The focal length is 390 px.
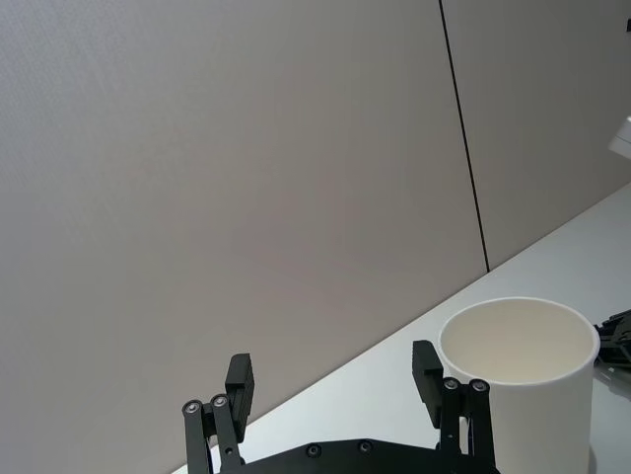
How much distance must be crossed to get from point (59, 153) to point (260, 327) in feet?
0.76

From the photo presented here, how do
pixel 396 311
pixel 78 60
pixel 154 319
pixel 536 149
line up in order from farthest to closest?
pixel 536 149 > pixel 396 311 > pixel 154 319 > pixel 78 60

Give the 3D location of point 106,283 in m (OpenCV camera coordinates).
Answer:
(-0.173, 0.043, 0.317)

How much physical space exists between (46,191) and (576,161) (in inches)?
27.27

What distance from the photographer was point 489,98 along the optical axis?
0.50 m

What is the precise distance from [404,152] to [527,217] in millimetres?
259

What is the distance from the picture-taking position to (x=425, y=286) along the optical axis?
494 millimetres

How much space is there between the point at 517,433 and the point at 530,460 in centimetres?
2.1

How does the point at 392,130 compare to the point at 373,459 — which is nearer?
the point at 373,459

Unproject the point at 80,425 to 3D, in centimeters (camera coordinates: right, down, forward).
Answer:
(-19.9, 16.3, 32.3)

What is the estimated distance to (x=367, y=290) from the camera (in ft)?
1.47

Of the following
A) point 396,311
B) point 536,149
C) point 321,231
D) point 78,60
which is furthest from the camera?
point 536,149

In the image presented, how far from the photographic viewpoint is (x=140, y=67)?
0.31 metres

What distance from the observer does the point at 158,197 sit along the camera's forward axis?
1.074 ft

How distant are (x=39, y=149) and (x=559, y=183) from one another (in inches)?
25.92

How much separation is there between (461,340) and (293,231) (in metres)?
0.19

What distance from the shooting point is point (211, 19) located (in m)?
0.33

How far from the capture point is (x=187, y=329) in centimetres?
35.5

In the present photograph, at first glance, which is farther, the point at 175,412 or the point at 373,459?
the point at 175,412

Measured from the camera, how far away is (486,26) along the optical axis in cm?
47.2

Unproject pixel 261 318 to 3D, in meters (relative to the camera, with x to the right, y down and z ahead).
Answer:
(-0.056, 0.087, 0.390)

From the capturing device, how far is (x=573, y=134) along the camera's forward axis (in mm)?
590

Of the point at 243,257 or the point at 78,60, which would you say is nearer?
the point at 78,60
